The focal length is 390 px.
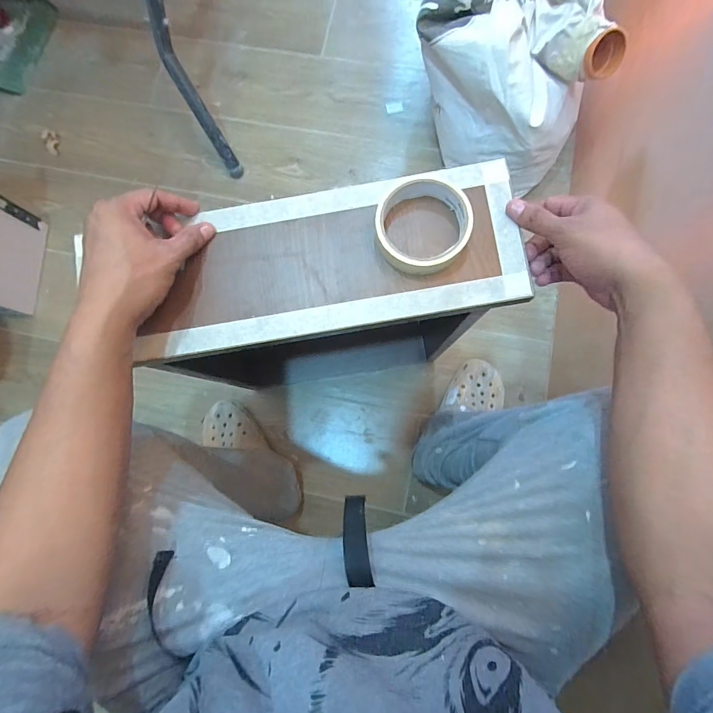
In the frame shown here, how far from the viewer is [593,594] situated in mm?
328

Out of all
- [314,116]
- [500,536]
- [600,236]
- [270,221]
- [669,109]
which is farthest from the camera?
[314,116]

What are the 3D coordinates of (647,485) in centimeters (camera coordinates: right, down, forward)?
(20.2, 9.0, 26.8)

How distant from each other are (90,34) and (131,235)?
107.3cm

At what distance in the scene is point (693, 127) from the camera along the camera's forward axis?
1.824ft

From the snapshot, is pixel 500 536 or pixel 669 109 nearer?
pixel 500 536

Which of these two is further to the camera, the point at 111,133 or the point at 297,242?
the point at 111,133

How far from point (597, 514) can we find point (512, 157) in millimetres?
671

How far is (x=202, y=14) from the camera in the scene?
99.0 cm

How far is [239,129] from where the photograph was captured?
927 millimetres

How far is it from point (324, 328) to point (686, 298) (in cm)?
28.8

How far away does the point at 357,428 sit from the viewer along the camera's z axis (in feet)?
2.695

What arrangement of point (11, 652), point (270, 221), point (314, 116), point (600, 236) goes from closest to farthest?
point (11, 652), point (600, 236), point (270, 221), point (314, 116)

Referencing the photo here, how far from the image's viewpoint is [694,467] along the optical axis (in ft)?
0.819

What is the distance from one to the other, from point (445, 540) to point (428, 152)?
0.846 metres

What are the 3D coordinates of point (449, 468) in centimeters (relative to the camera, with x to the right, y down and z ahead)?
(15.6, 18.6, 64.4)

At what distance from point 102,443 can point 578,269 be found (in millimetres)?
419

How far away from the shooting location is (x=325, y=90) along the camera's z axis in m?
0.930

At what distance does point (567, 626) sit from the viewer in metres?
0.338

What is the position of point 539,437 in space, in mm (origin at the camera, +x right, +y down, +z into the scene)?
(182, 81, 385)

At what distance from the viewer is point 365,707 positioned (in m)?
0.247

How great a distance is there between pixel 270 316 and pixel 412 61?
0.905 m

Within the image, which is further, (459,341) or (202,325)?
(459,341)
